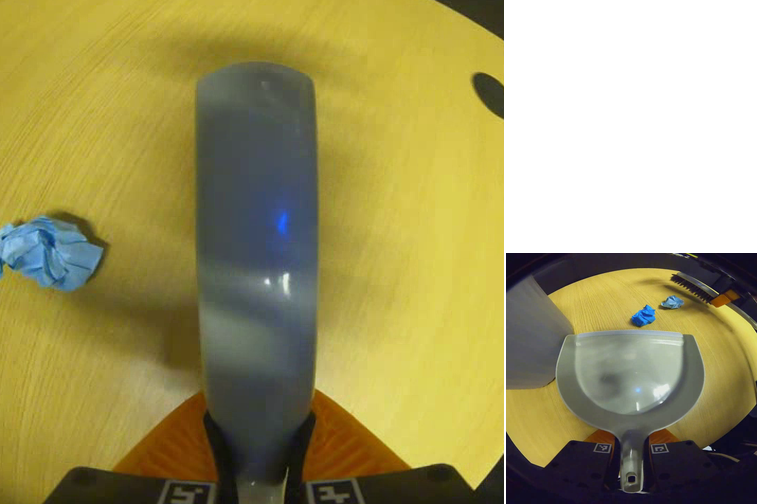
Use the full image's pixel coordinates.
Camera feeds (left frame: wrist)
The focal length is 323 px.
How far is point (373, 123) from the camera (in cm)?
18.1
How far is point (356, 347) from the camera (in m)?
0.180
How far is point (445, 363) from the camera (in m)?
0.190
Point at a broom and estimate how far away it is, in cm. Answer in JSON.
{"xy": [254, 240], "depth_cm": 8.8}
